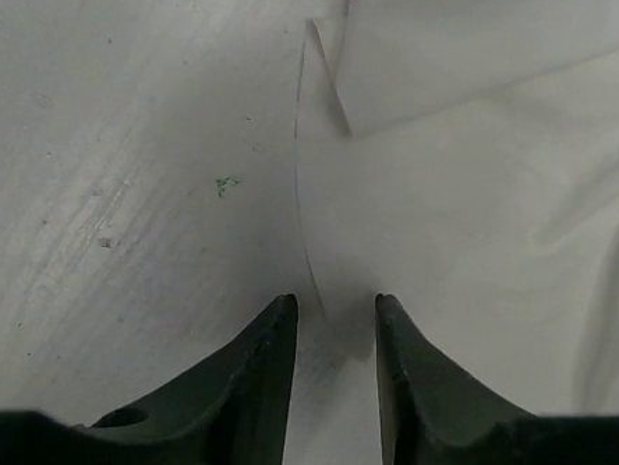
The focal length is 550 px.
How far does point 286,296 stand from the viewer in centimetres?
14.3

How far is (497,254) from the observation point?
15.5 cm

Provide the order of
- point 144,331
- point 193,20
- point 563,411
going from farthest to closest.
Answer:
point 563,411, point 144,331, point 193,20

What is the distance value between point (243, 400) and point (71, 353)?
3.41 inches

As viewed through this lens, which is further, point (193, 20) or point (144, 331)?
point (144, 331)

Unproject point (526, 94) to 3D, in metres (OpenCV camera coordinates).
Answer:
(0.060, -0.038, 0.143)

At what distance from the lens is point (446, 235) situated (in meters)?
0.15

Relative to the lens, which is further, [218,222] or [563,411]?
[563,411]

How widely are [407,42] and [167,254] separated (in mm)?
83

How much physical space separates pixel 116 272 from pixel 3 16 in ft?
0.21

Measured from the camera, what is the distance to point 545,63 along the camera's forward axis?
0.14 meters

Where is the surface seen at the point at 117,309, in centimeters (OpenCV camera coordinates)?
(-5.0, 2.0, 14.9)

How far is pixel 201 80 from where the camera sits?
135 mm

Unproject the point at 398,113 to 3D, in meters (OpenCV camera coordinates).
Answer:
(0.023, -0.031, 0.141)

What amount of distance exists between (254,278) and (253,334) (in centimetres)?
3.9

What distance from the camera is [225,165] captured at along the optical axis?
141 millimetres

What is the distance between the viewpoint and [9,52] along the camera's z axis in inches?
5.09

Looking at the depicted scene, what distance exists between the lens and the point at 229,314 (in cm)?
15.2

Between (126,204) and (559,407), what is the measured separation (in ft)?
0.48

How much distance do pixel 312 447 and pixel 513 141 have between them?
10.8cm

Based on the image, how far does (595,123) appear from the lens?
0.15m

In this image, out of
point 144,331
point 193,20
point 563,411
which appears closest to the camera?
point 193,20
